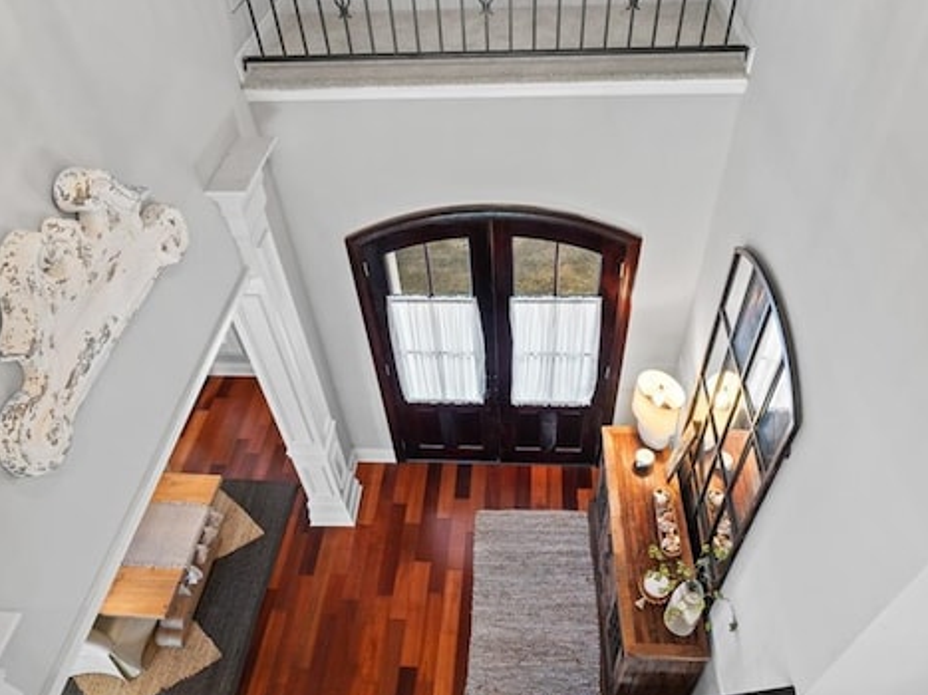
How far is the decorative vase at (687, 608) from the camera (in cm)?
368.6
